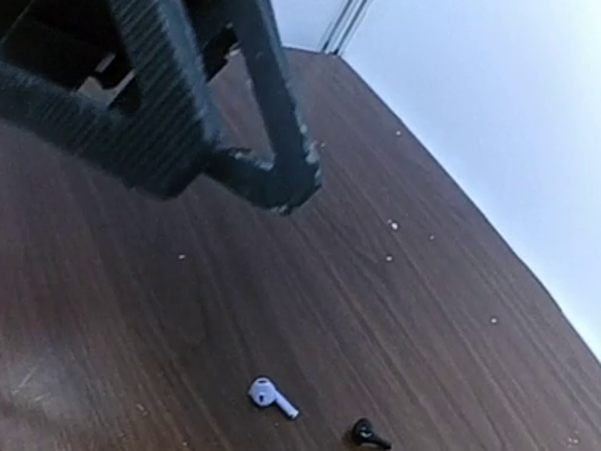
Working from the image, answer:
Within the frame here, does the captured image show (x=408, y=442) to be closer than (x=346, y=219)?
Yes

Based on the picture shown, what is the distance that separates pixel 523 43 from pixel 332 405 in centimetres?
51.6

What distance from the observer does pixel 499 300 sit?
53.4 cm

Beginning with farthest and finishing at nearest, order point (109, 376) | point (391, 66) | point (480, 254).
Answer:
1. point (391, 66)
2. point (480, 254)
3. point (109, 376)

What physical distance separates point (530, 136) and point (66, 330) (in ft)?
1.836

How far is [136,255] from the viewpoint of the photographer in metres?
0.375

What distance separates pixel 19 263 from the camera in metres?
0.326

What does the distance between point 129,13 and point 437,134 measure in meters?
0.687

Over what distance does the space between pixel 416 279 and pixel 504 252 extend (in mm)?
182

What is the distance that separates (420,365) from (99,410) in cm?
25.1

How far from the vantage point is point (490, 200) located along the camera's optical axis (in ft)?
2.205

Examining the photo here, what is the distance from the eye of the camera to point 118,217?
394 mm

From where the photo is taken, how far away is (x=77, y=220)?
0.374m

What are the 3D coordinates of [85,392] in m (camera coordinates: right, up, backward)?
(-0.126, -0.093, -0.285)

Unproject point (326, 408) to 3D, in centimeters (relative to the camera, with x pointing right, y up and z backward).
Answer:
(1.6, -12.2, -34.7)

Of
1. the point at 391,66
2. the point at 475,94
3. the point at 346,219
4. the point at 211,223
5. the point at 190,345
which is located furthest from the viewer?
the point at 391,66

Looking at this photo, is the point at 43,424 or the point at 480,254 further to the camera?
the point at 480,254

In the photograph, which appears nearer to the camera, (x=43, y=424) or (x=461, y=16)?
(x=43, y=424)

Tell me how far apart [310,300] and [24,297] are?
0.694 feet

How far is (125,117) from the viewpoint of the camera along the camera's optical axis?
0.297 ft

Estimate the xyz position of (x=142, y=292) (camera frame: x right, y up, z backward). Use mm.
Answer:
(-108, -44, -355)

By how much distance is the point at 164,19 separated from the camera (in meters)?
0.087

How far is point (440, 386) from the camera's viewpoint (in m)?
0.407
